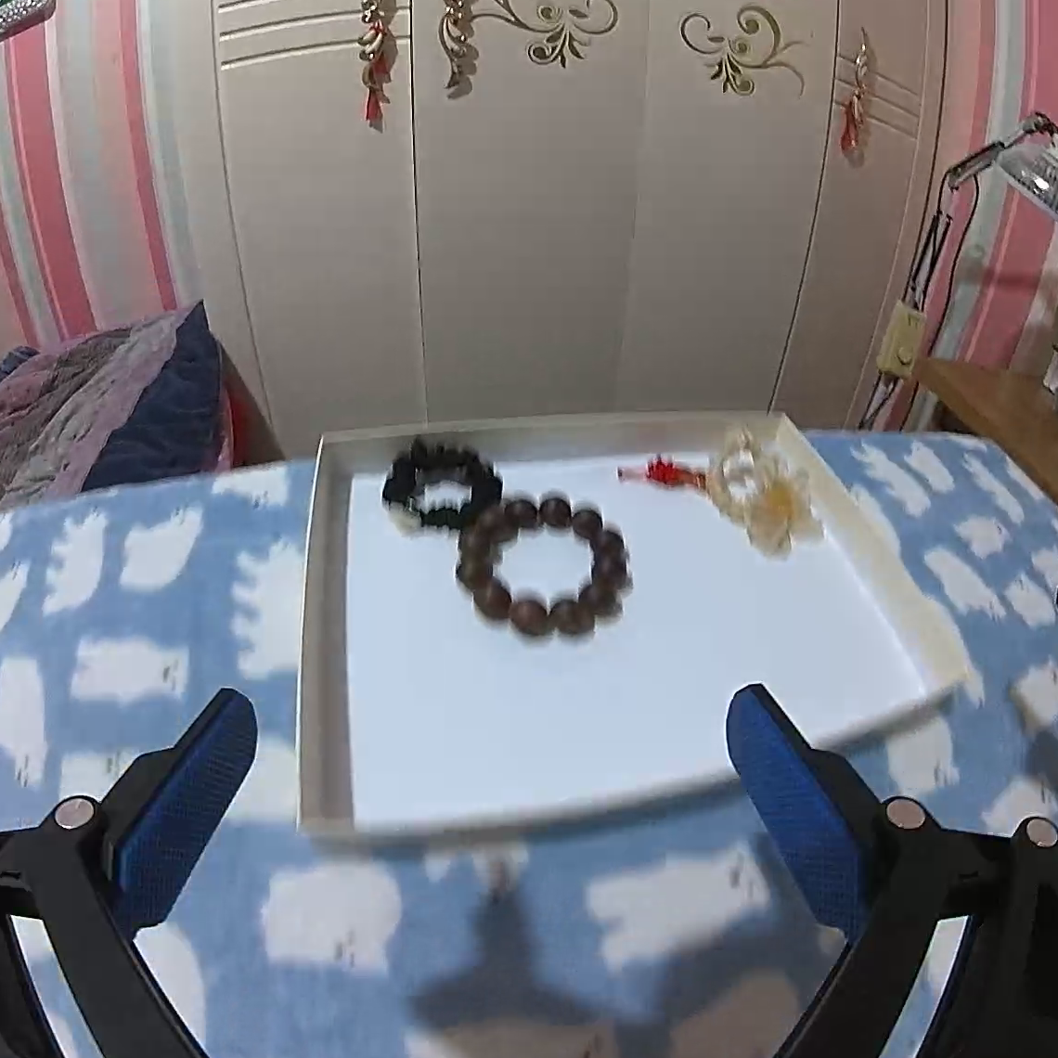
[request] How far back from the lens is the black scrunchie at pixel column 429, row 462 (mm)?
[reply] 344 millimeters.
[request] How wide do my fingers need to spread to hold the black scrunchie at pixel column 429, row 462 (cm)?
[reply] 6.9 centimeters.
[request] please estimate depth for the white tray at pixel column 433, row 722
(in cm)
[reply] 24.5 centimeters.
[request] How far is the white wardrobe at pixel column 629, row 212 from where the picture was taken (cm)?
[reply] 90.0 centimeters.
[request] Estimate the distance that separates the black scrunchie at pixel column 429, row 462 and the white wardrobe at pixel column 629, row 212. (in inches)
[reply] 32.6 inches.
